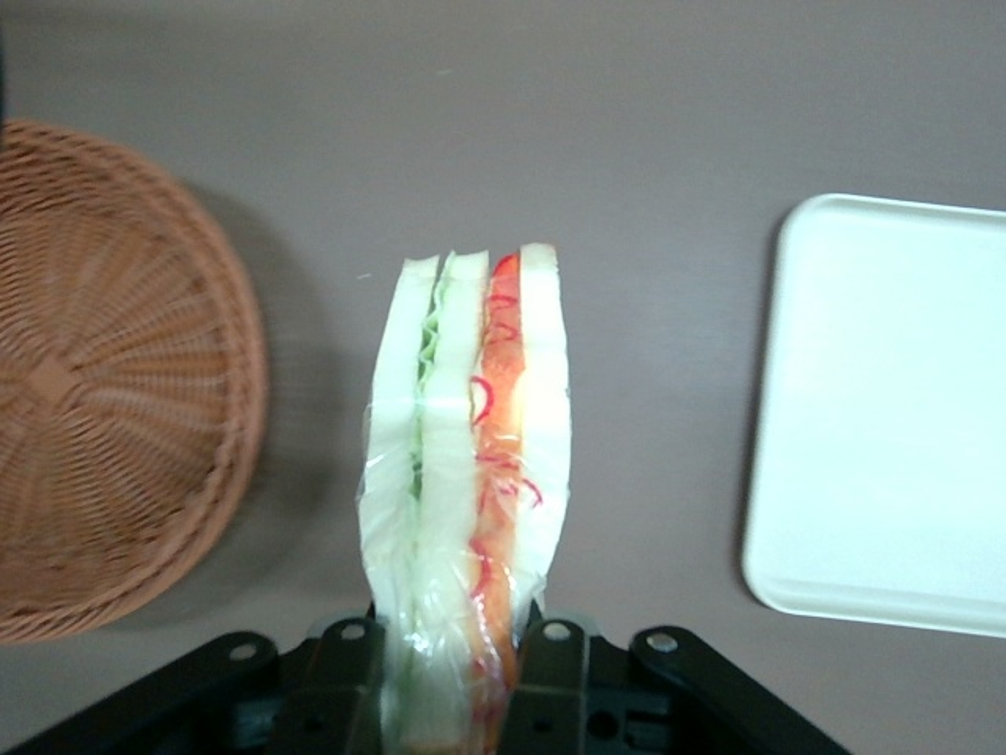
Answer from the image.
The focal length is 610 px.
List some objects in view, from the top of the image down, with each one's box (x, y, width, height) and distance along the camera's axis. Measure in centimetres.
1. brown wicker basket: [0, 121, 267, 521], 37.5 cm
2. white tray: [743, 195, 263, 442], 38.6 cm

